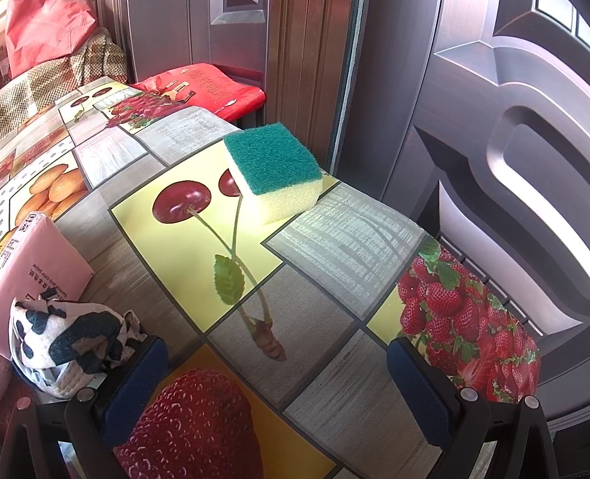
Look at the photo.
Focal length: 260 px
Query: Distance to pixel 58,283 exceeds distance to the black-and-white cloth located at 64,345 by how much?
Result: 3.8 cm
Query: Estimate how far from the lens pixel 95,343 is.
Result: 6.4 cm
Query: Tell me the distance from the camera to the table located at 323,400.
Result: 9.5 cm
Query: How far off is the sponge located at 276,171 from whoever took this picture?
Result: 13.5 cm
